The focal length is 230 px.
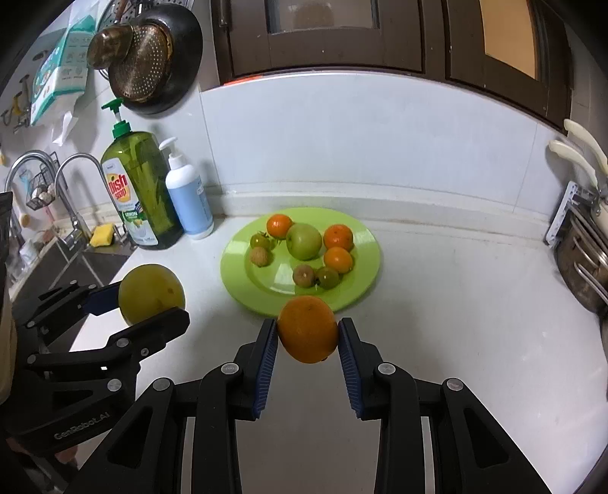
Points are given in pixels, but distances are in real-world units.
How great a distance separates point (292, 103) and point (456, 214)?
1.112 feet

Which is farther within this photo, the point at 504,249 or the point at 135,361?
the point at 504,249

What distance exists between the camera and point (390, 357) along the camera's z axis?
223 mm

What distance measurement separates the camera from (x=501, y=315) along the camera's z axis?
0.767ft

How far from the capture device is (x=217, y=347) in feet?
0.800

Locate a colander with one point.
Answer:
(146, 65)

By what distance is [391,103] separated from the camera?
10.72 inches

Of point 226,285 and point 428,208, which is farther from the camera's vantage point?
point 428,208

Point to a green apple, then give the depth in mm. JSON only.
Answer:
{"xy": [304, 241], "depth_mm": 304}

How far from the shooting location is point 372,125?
0.304 m

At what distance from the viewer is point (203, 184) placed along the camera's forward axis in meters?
0.421

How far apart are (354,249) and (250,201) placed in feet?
0.709

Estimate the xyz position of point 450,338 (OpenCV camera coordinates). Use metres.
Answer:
(0.167, 0.090, 0.227)

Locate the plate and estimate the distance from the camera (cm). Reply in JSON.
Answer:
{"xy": [266, 293], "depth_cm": 28.6}

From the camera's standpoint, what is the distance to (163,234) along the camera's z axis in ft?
1.211

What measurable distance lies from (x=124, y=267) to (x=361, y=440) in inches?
18.87

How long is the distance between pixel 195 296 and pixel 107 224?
0.452m

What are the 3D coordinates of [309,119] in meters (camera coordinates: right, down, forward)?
(0.004, -0.218, 0.313)

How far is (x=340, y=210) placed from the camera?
1.320 feet

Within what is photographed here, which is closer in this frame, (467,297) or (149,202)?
(467,297)
